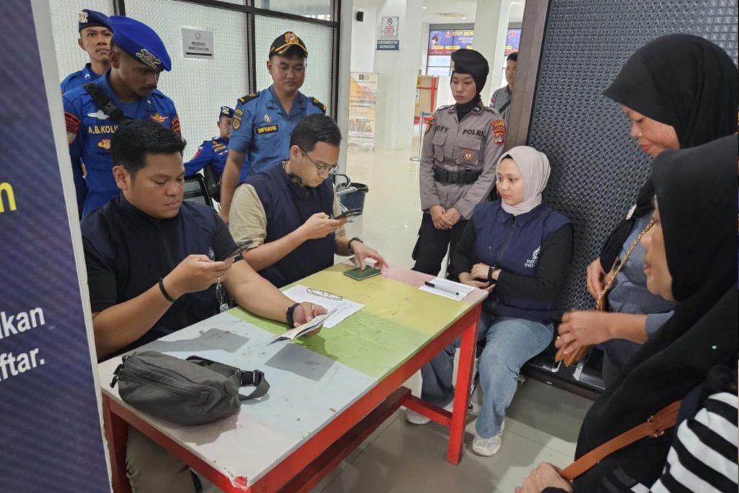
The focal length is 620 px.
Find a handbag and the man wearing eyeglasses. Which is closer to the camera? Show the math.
Handbag: pixel (184, 387), depth ≈ 131.2 cm
Man wearing eyeglasses: pixel (297, 210), depth ≈ 216.5 cm
Compare the depths: 131.2 < 216.5
Closer: handbag
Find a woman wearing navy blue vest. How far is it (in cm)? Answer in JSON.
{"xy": [513, 283], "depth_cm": 224.1}
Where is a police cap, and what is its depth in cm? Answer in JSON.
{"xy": [140, 42], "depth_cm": 222.4}
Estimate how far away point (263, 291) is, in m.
1.802
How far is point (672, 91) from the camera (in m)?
1.770
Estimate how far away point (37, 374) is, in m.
1.036
